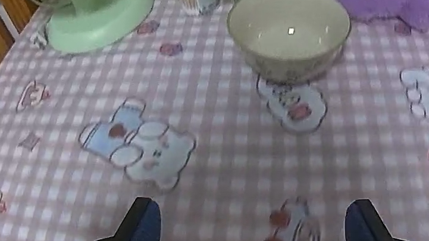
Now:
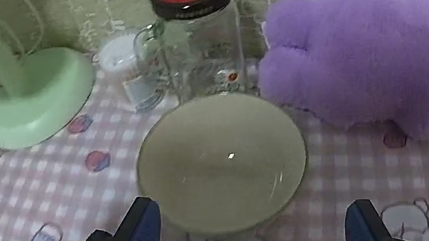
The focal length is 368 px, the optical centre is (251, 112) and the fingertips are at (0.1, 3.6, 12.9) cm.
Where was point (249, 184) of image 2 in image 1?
[308, 32]
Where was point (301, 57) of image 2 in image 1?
out of view
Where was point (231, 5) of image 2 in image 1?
out of view
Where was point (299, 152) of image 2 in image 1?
[343, 16]
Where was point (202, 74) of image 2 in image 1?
out of view
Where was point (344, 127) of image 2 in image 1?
[365, 19]
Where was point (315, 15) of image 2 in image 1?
out of view
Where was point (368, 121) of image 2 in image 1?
[382, 16]
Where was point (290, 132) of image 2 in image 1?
[335, 5]
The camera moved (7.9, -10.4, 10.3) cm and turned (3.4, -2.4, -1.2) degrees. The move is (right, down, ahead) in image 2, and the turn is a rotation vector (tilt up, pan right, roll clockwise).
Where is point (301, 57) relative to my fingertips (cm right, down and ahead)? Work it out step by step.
In image 1: out of view, so can't triangulate
Depth by eye ≈ 34.4 cm
Right of the camera ≈ 4.7 cm
Down from the camera ≈ -5.3 cm
From the fingertips = (right, down, depth) − fingertips = (4.7, -5.3, 34.4) − (0.1, 3.6, 12.9) = (4.6, -8.9, 21.5) cm
Between the fingers? no
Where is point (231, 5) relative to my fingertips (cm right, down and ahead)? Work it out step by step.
In image 1: out of view, so can't triangulate
Depth by eye ≈ 29.7 cm
Right of the camera ≈ -1.7 cm
Down from the camera ≈ -8.9 cm
From the fingertips = (right, down, depth) − fingertips = (-1.7, -8.9, 29.7) − (0.1, 3.6, 12.9) = (-1.8, -12.5, 16.8) cm
Between the fingers? no
